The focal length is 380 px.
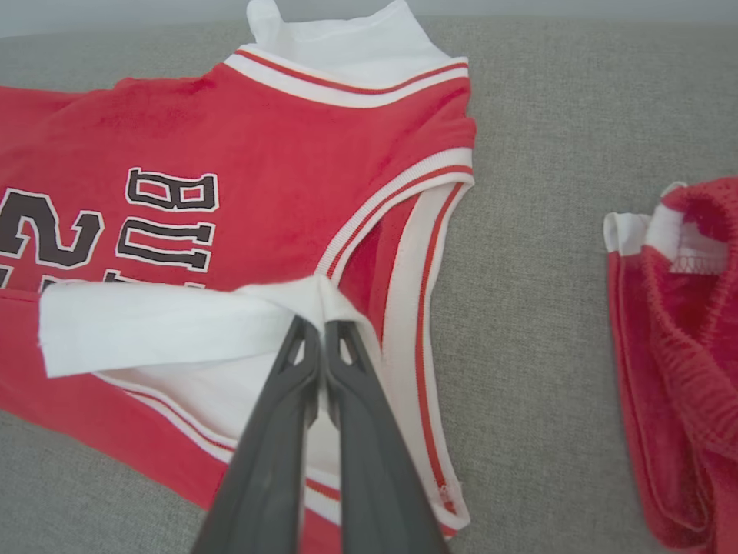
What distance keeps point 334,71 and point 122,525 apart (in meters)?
0.255

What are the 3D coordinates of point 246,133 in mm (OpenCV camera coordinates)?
(-70, -82, 211)

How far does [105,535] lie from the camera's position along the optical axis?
0.157 m

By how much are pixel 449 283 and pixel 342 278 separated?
0.157 feet

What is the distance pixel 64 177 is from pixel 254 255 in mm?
141

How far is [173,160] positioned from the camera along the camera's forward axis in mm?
213

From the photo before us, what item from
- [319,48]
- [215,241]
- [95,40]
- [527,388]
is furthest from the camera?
[95,40]

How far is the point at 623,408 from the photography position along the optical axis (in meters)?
0.147

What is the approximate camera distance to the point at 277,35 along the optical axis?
237 mm

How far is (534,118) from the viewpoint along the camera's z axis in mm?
204

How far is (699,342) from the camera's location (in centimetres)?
13.3

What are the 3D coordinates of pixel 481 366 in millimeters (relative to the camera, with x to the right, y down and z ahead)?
(46, 37, 160)

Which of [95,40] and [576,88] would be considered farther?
[95,40]

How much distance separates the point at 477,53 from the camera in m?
0.230

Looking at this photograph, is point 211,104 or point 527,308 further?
point 211,104

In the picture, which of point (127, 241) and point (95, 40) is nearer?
point (127, 241)

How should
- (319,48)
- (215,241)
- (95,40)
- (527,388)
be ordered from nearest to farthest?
1. (527,388)
2. (215,241)
3. (319,48)
4. (95,40)

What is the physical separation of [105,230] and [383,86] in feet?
0.579

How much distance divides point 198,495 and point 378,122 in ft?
0.650

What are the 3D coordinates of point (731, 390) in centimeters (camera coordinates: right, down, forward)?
(10.3, 3.2, 11.2)

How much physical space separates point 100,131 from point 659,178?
1.016 ft

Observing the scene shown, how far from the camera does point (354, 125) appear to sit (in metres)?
0.206

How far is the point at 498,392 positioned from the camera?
15.6cm
